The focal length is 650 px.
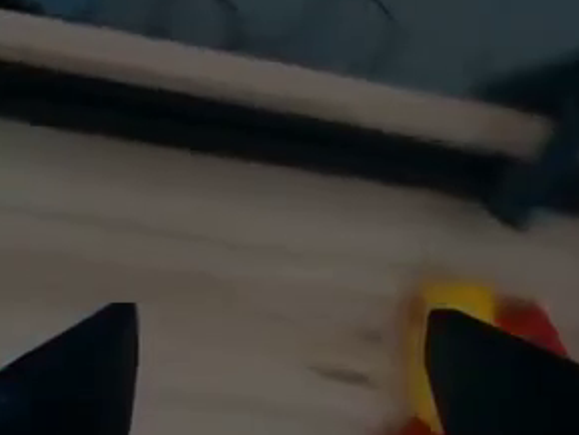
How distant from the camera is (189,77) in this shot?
24.7 centimetres

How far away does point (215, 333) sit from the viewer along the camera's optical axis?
265 millimetres

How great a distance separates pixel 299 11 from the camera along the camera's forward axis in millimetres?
274

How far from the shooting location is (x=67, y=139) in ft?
0.817

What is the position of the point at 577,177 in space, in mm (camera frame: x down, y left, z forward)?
(-16, -116, 275)

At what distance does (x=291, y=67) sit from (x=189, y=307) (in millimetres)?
105

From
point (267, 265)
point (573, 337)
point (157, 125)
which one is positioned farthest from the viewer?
point (573, 337)

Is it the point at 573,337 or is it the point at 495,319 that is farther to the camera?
the point at 573,337

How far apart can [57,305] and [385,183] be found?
0.143 m

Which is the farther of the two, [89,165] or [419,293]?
[419,293]

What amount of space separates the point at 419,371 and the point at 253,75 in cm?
14.2

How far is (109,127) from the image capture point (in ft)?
0.809

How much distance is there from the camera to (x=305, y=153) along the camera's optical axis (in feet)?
0.866

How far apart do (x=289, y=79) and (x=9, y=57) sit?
0.107m

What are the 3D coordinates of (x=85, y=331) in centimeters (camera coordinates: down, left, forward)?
(1.6, 2.9, 9.1)

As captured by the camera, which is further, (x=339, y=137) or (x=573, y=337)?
(x=573, y=337)

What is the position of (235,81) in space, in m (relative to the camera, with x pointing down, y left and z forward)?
(-0.053, 0.021, 0.251)

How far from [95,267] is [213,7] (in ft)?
0.377

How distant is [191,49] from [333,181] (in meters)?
0.079

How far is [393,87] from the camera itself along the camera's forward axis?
0.272 metres

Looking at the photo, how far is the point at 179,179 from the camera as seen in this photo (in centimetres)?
26.0

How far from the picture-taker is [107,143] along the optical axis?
0.253m

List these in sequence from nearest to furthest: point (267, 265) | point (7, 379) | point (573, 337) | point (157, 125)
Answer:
point (7, 379) < point (157, 125) < point (267, 265) < point (573, 337)
